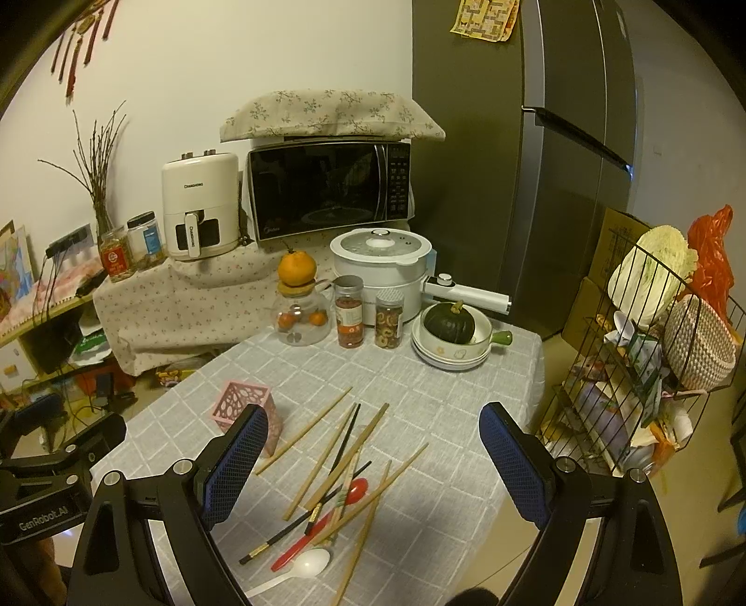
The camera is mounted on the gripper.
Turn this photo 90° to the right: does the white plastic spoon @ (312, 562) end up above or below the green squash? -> Above.
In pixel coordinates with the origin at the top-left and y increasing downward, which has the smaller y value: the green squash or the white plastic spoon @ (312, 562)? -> The green squash.
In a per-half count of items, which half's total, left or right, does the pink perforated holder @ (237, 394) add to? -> Left.
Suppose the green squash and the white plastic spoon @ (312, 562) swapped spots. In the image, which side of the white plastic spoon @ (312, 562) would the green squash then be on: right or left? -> Left.
